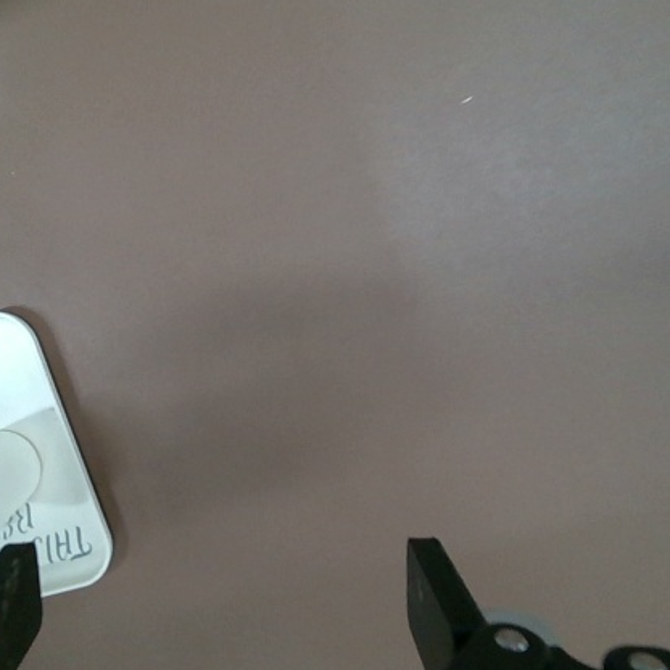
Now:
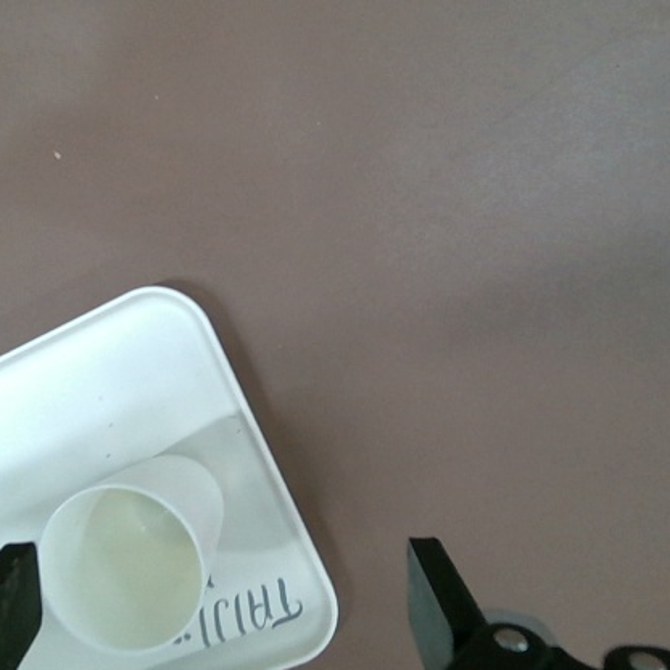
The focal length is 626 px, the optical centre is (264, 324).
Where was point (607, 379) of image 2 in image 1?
[305, 412]
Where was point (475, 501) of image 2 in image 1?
[212, 487]
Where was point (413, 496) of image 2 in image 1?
[170, 479]
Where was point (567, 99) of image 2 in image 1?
[292, 211]
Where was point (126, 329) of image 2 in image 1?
out of view
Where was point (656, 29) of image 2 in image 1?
[354, 169]
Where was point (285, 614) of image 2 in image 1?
[80, 552]
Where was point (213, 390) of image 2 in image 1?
[39, 389]
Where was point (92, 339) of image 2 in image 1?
out of view
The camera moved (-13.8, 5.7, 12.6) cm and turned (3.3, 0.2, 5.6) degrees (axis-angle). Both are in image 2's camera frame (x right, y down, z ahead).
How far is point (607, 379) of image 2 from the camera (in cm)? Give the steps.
Same point in image 1: (305, 412)
Lens distortion: small
Without the rotation = (305, 412) rotated by (-3.3, -0.2, -5.6) degrees = (313, 445)
Disparity in x = 313 - 607 = -294 px
Pixels from centre = 313 - 264 = 49 px
Depth = (focal length * move right - pixels from centre * move ahead) / disparity = (626 * (-13.8) - 49 * 12.6) / (-294) = (-8638.8 - 617.4) / (-294) = -9256.2 / (-294) = 31.5 cm
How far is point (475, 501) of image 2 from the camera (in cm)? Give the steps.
Same point in image 1: (212, 487)
Lens distortion: small
Without the rotation = (212, 487) rotated by (-3.3, -0.2, -5.6) degrees = (227, 531)
Disparity in x = 227 - 475 = -248 px
Pixels from centre = 227 - 264 = -37 px
Depth = (focal length * move right - pixels from centre * move ahead) / disparity = (626 * (-13.8) - (-37) * 12.6) / (-248) = (-8638.8 - (-466.2)) / (-248) = -8172.6 / (-248) = 33.0 cm
